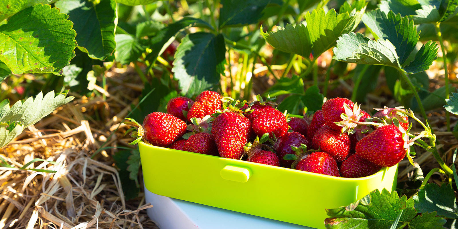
The ripe red strawberry at pixel (383,146) from the container rim at pixel (274,167), distance? No need to be exact. 3in.
closer to camera: the container rim or the green leaf at pixel (314,32)? The container rim.
Could you tell me how far apart the plastic latch at pixel (235,173) and the green leaf at pixel (314,32) really are? No need to be exact. 6in.
depth check: the pile of strawberries vs the ripe red strawberry at pixel (383,146), which is farther The pile of strawberries.
Which of the plant stem at pixel (444,68) and the plastic latch is the camera farther from? The plant stem.
How far is the spot at pixel (157,118) from the plant stem at pixel (444,68)? No need to be exact. 10in.
Does the spot at pixel (327,177) appear deeper in the image than the spot at pixel (21,16)? No.
Does the spot at pixel (157,118) lie beyond 30in of the camera? No.
